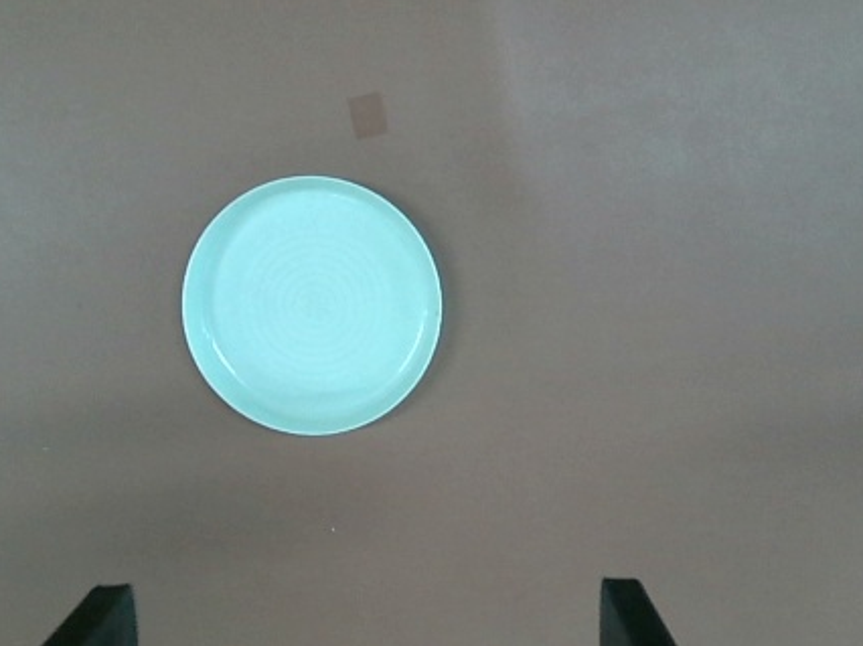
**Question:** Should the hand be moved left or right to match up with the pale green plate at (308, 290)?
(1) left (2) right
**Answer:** (1) left

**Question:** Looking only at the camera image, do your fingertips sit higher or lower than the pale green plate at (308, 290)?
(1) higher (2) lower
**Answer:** (2) lower

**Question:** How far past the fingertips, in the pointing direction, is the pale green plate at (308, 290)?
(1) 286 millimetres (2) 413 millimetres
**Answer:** (2) 413 millimetres

